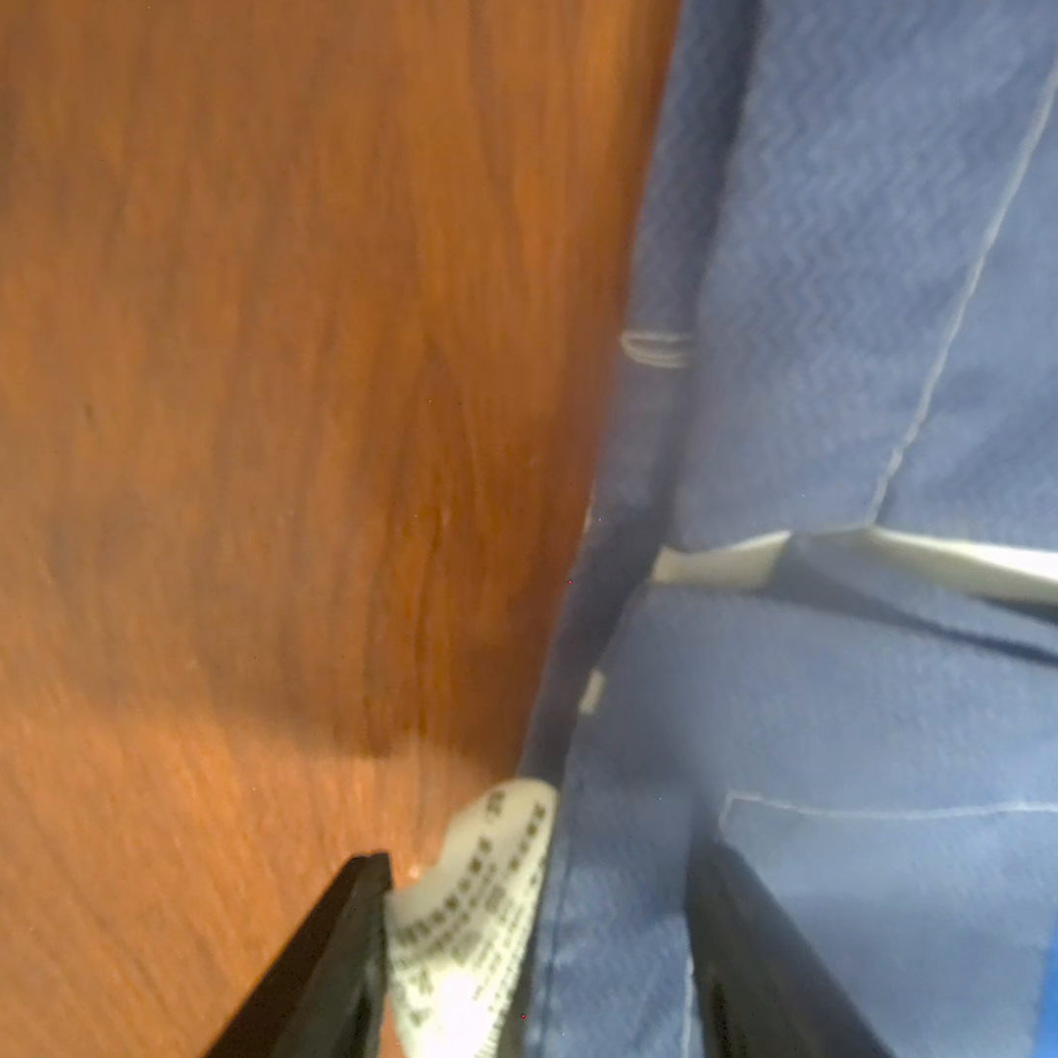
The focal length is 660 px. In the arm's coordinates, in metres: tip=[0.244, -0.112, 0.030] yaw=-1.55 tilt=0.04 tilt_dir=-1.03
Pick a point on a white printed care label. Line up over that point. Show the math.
White printed care label: at (459, 920)
Where the gripper would land: (553, 856)
Offset right in the picture ≈ -0.013 m
Offset up in the picture ≈ 0.003 m
Picture right, in the arm's axes = (cos(yaw), sin(yaw)) = (cos(-1.55), sin(-1.55)) = (0.021, -1.000)
Picture up, in the arm's axes = (-sin(yaw), cos(yaw)) = (1.000, 0.021)
Move = offset right * picture right + offset up * picture up = -0.013 * (0.021, -1.000) + 0.003 * (1.000, 0.021) = (0.003, 0.013) m
New position = tip + move = (0.244, -0.112) + (0.003, 0.013) = (0.247, -0.099) m
Distance to move = sqrt(0.003^2 + 0.013^2) = 0.013 m
Lined up to begin with (within 0.02 m)? 0.013 < 0.02, so yes
